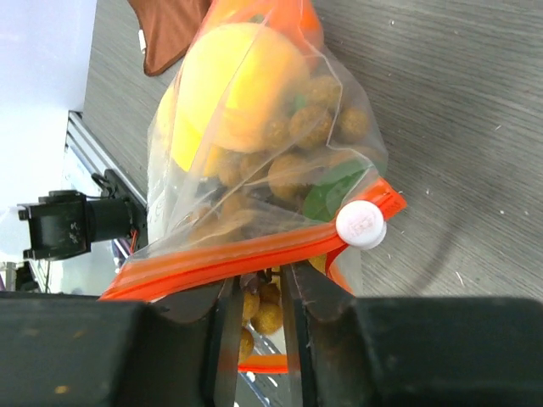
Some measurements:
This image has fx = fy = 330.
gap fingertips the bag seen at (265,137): 4.9 cm.
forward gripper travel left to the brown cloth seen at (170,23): 35.0 cm.
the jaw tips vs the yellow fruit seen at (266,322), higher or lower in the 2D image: Higher.
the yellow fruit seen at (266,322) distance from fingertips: 3.4 cm.
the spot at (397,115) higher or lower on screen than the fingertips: Higher.
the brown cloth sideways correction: Left: 11.6 cm.
